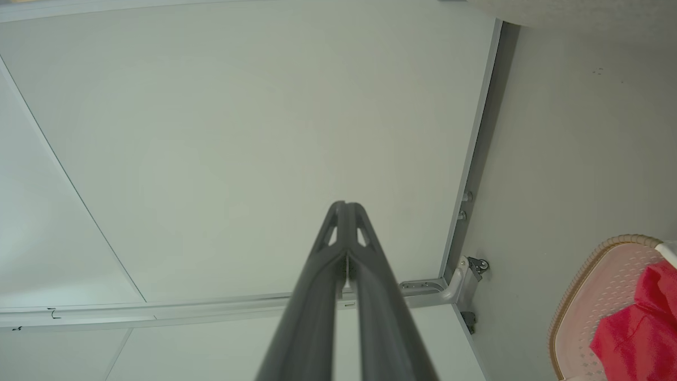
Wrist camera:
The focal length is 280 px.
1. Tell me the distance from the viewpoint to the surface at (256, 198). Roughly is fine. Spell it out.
eighty-five centimetres
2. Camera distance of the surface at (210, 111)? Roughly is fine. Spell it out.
seventy-one centimetres
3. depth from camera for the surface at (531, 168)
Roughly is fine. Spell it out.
sixty-seven centimetres
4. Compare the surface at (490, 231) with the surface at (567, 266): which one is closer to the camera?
the surface at (567, 266)
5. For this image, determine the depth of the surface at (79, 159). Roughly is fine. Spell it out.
seventy-four centimetres
